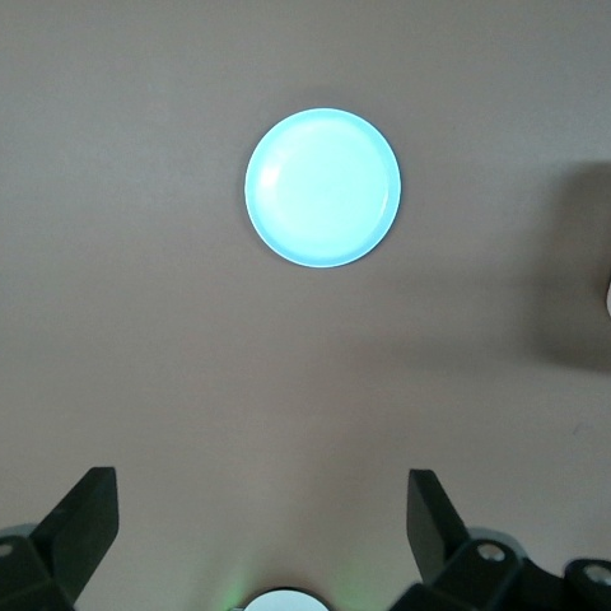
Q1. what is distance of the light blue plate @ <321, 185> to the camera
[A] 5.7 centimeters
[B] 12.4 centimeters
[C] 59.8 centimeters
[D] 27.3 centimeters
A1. C

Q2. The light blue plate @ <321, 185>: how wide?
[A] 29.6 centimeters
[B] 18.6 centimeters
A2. B

